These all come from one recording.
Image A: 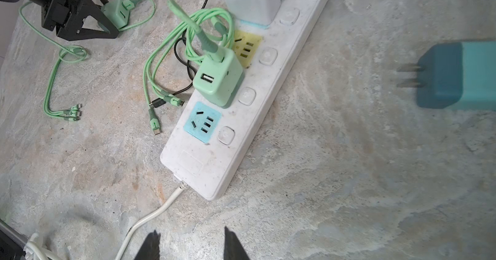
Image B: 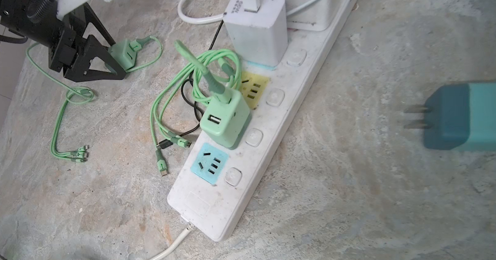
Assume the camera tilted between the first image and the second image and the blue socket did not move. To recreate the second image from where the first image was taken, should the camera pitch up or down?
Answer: up
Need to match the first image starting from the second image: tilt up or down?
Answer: down
